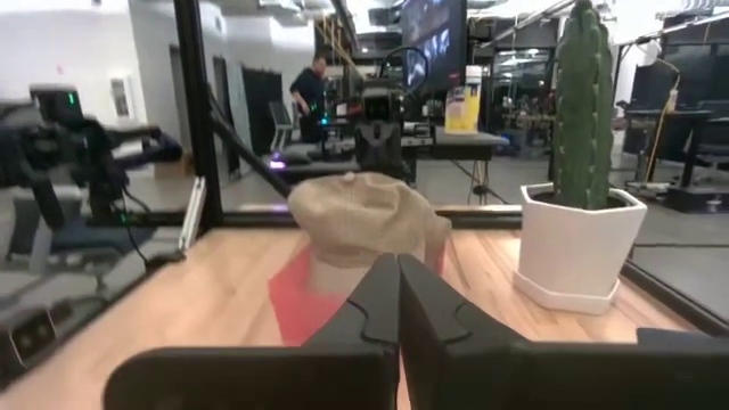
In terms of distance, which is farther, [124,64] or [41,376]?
[124,64]

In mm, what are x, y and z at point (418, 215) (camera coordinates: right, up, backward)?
(69, -10, -454)

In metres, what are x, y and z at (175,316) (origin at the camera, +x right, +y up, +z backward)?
(-0.235, -0.137, -0.464)

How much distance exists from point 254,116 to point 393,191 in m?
5.429

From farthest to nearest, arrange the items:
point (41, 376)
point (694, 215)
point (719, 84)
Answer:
1. point (719, 84)
2. point (694, 215)
3. point (41, 376)

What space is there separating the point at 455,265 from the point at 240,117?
17.695ft

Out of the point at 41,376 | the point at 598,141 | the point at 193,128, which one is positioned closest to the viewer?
the point at 41,376

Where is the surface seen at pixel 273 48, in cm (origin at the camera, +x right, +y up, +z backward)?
(-125.0, 226.5, -523.9)

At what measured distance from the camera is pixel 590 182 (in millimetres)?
450

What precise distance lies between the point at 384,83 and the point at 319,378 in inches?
23.57

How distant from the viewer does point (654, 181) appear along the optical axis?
4387 mm

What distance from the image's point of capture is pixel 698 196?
3.784 m

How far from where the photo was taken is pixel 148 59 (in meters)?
4.764

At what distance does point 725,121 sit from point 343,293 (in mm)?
5642

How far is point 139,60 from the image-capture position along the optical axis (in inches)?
183.74

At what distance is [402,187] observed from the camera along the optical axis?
457mm

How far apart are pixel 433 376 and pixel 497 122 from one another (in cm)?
590.3

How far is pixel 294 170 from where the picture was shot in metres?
1.117

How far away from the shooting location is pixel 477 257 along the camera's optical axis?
0.627m

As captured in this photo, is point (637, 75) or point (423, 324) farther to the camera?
point (637, 75)

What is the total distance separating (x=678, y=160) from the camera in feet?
13.964

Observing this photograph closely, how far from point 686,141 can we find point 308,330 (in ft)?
17.732
